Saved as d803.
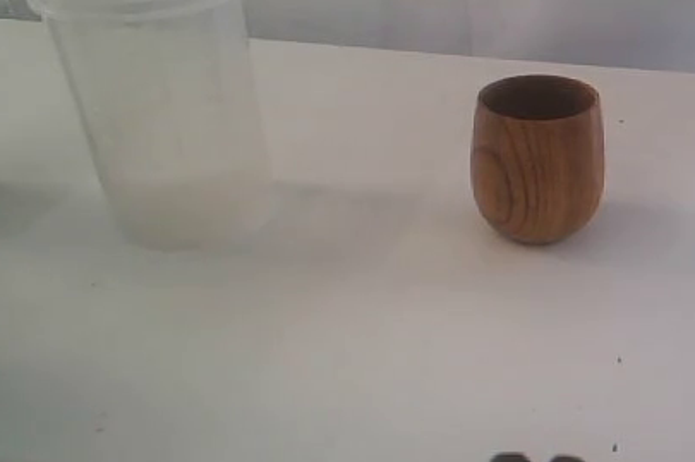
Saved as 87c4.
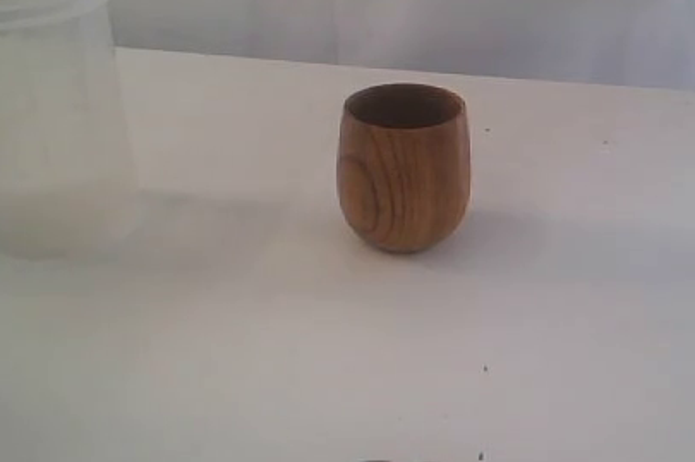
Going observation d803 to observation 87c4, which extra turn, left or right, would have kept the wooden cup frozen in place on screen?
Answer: left
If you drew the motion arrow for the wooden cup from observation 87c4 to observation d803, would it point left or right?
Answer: right
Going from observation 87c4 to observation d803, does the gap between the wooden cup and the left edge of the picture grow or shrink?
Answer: grow
